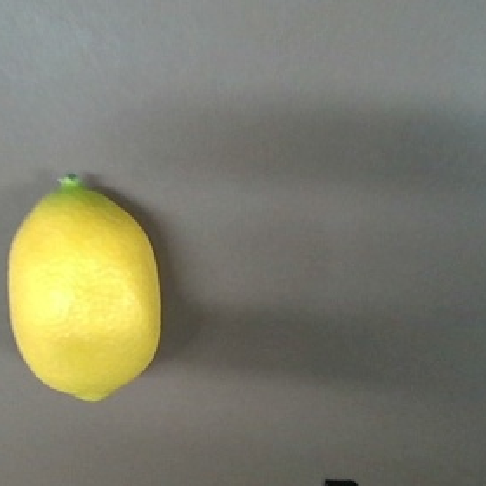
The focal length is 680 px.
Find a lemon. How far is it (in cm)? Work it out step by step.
Pixel: (82, 266)
Opposite edges: (85, 188), (85, 400)
Apparent span = 400 − 188 = 212 px
True span ≈ 8.8 cm
Distance = focal length × true span ÷ apparent span = 680 × 8.8 ÷ 212 = 28.2 cm
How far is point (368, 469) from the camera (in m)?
0.33
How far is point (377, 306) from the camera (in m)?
0.31
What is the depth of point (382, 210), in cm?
30.1
